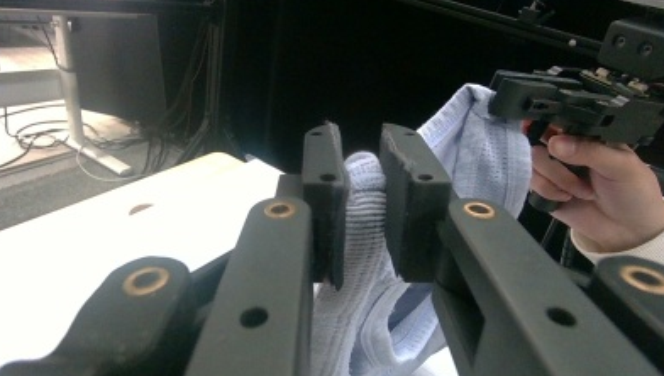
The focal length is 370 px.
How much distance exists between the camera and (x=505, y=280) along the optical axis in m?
0.057

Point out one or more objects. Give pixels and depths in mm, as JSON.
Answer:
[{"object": "cloth", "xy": [359, 234], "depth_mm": 109}]

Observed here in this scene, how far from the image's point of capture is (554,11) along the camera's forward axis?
992 millimetres

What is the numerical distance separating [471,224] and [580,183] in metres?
0.264

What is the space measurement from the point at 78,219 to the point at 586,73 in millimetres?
632

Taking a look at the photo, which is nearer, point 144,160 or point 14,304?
point 14,304

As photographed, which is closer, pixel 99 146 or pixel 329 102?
pixel 329 102

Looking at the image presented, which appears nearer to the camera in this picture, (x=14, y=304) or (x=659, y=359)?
(x=659, y=359)

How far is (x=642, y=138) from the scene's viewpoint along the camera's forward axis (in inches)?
9.82

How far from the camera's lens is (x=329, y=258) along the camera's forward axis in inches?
3.49

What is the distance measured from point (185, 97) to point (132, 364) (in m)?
1.890

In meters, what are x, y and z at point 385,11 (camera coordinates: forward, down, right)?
(1.201, -0.578, 0.175)

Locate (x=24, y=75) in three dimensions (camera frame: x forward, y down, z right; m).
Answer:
(1.556, -0.478, -1.303)

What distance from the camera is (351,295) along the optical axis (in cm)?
11.6

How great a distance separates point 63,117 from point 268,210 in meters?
2.501

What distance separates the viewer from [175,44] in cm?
164.5

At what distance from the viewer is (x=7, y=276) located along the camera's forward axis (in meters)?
0.405

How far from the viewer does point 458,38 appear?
1.103 metres
